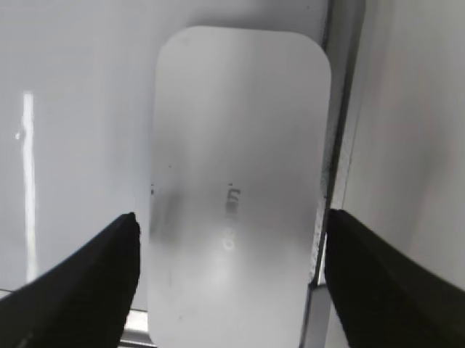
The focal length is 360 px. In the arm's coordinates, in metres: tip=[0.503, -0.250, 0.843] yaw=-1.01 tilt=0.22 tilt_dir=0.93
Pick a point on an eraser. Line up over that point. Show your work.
Eraser: pixel (240, 182)
Spot straight below the gripper: (233, 218)
Offset right in the picture ≈ 0.002 m
Offset up in the picture ≈ 0.014 m
Picture right, in the arm's axes = (cos(yaw), sin(yaw)) = (cos(-1.01), sin(-1.01)) = (0.532, -0.847)
Picture up, in the arm's axes = (-sin(yaw), cos(yaw)) = (0.847, 0.532)
Move = offset right × picture right + offset up × picture up = 0.002 × (0.532, -0.847) + 0.014 × (0.847, 0.532) = (0.013, 0.006) m
Target = tip + move = (0.503, -0.250) + (0.013, 0.006) = (0.516, -0.244) m
Length of the move = √(0.013² + 0.006²) = 0.014 m
Lined up before the move (within 0.02 m)? 0.014 < 0.02, so yes
